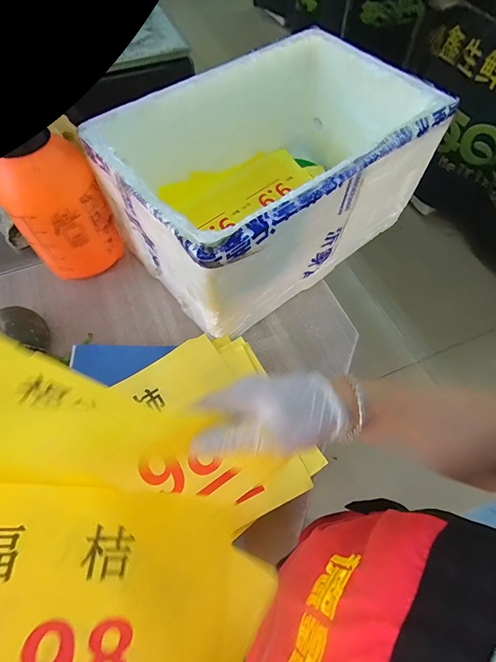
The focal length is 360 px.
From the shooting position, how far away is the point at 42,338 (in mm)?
529

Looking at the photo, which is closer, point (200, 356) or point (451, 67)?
point (200, 356)

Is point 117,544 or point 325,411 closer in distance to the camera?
point 325,411

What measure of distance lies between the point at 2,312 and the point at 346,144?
66.5cm

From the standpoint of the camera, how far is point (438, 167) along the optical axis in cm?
157.8

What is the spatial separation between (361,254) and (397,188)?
4.344 ft

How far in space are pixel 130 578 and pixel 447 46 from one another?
1.97 meters

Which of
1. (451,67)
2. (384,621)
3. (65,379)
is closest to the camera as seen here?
(384,621)

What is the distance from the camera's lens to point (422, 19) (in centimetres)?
144.8

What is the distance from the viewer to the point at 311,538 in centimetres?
32.3

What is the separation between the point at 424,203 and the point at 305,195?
165.3 cm

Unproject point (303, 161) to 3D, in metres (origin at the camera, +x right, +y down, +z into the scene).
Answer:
(0.112, -0.346, 0.725)

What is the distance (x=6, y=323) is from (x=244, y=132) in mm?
519

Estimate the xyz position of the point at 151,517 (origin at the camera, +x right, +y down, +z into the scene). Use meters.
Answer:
(-0.087, 0.169, 0.321)

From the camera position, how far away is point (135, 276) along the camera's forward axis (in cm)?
63.4

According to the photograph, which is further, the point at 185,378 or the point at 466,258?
the point at 466,258

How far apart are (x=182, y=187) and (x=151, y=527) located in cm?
52.2

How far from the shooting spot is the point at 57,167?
468 mm

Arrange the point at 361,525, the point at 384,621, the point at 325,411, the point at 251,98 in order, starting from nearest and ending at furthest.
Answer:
1. the point at 384,621
2. the point at 325,411
3. the point at 361,525
4. the point at 251,98

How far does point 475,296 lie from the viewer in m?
1.60

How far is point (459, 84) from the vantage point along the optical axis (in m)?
1.50

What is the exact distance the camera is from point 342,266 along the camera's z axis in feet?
5.24

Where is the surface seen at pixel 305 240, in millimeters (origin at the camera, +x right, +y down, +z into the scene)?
(78, -122, 481)
